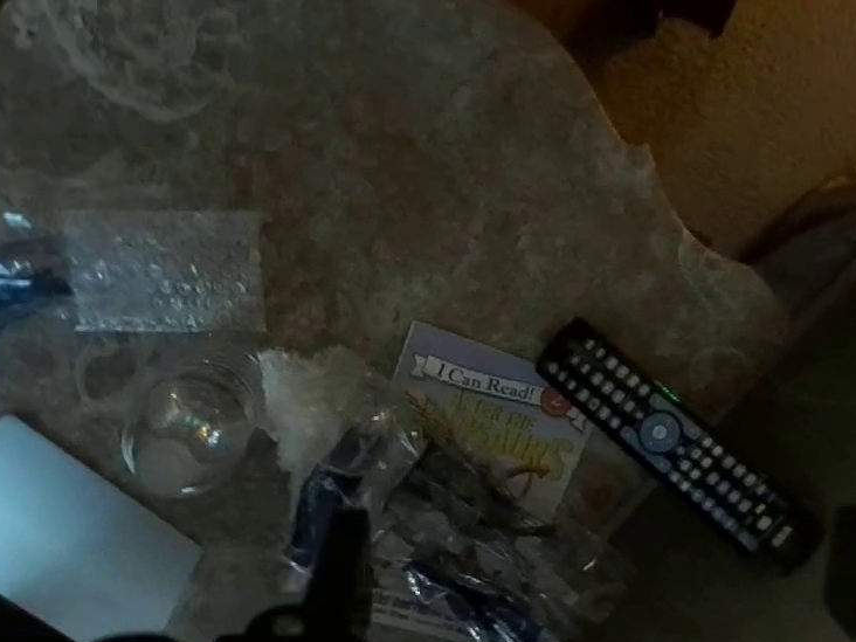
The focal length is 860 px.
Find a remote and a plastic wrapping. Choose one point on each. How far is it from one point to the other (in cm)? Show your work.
Remote: at (633, 407), depth ≈ 56.3 cm
Plastic wrapping: at (165, 264), depth ≈ 58.4 cm
Gap across the image ≈ 32.9 cm
Depth gap = 58.4 - 56.3 = 2.1 cm
Straight-line distance = √(gap across the image² + depth gap²) = √(32.9² + 2.1²) = 33.0 cm
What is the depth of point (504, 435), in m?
0.632
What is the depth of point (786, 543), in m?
0.523
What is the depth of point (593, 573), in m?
0.596
